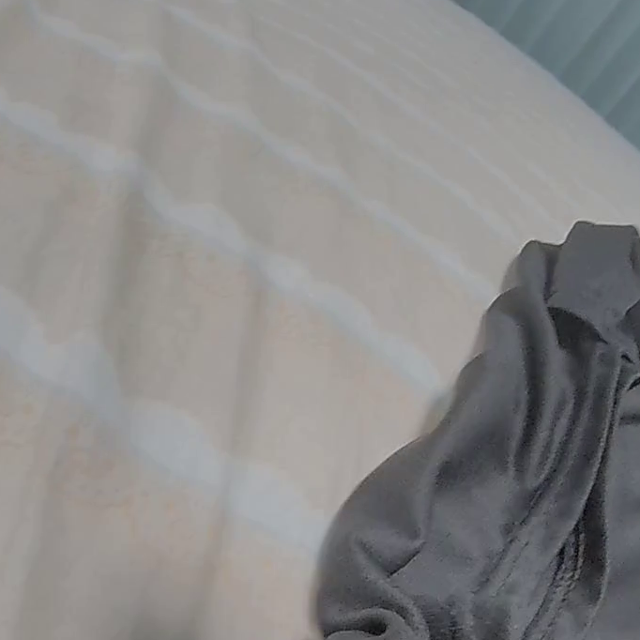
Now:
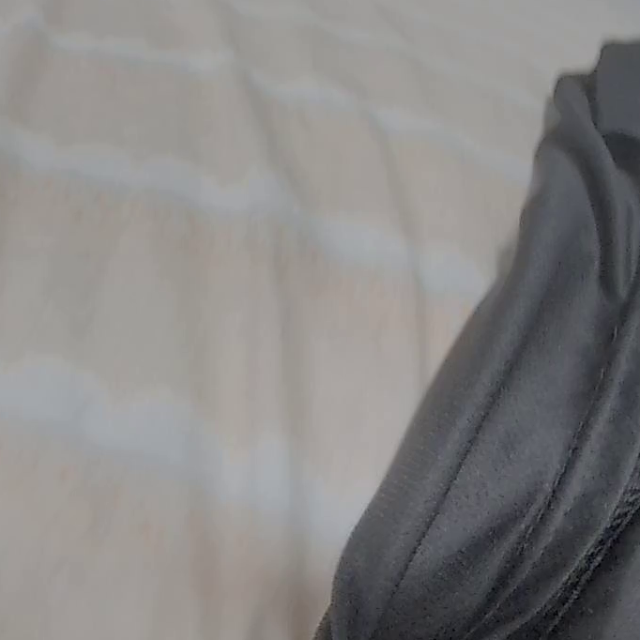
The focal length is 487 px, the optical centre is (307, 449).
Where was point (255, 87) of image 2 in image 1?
[147, 207]
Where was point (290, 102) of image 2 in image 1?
[177, 235]
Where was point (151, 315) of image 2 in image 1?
out of view
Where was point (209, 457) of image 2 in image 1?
out of view
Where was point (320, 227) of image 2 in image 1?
[138, 420]
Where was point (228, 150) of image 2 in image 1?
[75, 291]
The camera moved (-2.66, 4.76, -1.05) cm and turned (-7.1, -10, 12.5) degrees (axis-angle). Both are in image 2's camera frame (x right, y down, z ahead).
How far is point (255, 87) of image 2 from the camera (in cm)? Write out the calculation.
In image 1: (147, 207)
Lens distortion: too large to triangulate
Estimated depth ≈ 15.7 cm
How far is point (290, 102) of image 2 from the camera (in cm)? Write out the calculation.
In image 1: (177, 235)
Lens distortion: too large to triangulate
Estimated depth ≈ 15.6 cm
